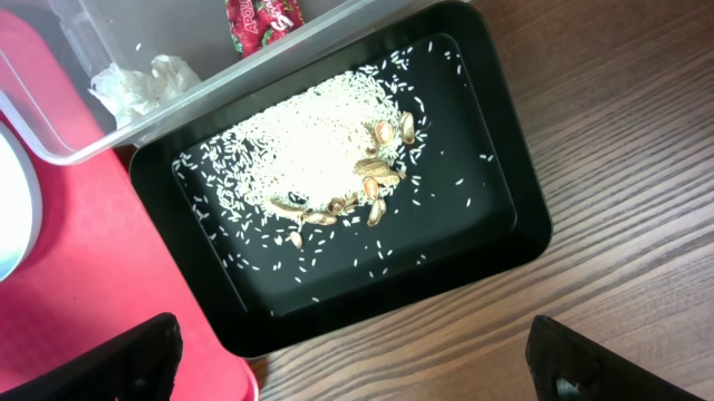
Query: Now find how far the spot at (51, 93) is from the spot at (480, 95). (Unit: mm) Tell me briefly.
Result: The distance of the spot at (480, 95) from the spot at (51, 93) is about 290 mm.
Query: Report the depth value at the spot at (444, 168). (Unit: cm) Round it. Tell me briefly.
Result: Seen from the camera, the spot at (444, 168) lies at a depth of 28 cm.
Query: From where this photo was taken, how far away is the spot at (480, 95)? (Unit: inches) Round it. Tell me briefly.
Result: Along the camera's viewing axis, the spot at (480, 95) is 10 in out.
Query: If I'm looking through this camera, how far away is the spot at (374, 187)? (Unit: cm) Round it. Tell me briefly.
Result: Relative to the camera, the spot at (374, 187) sits at a depth of 29 cm.
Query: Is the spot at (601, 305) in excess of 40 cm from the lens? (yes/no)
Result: No.
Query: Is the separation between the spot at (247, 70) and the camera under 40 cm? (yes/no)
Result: Yes.
